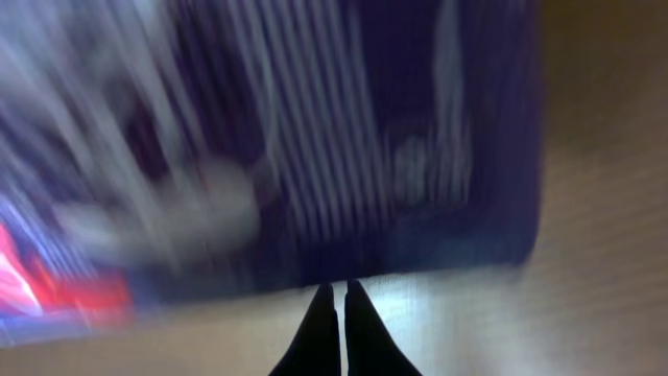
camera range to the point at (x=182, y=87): 10.3 centimetres
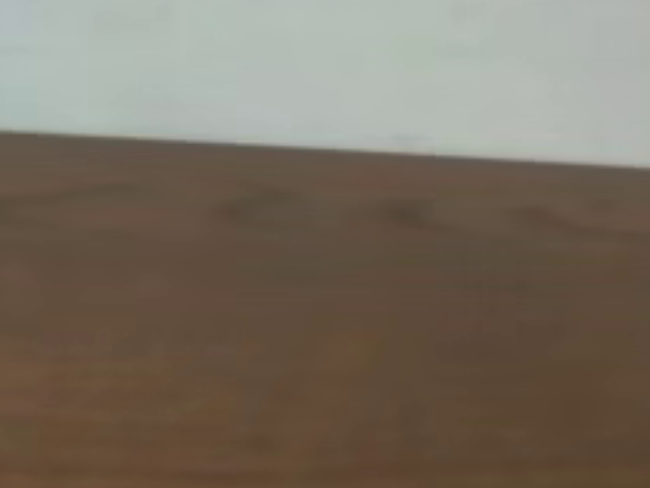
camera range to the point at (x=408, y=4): 56.5 centimetres
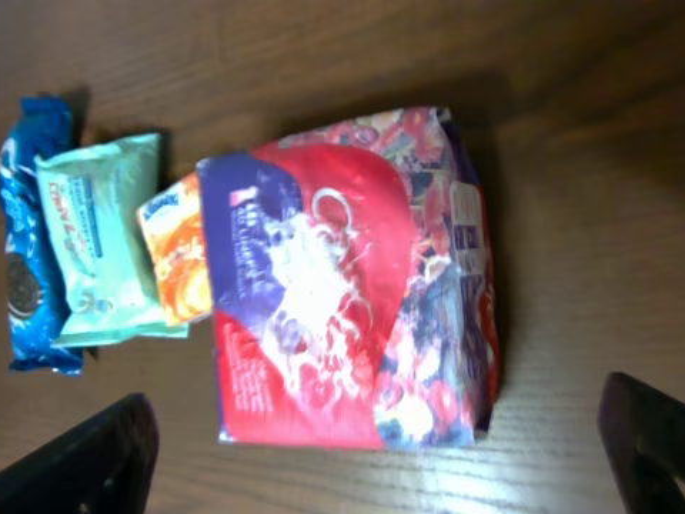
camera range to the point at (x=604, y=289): 18.6 centimetres
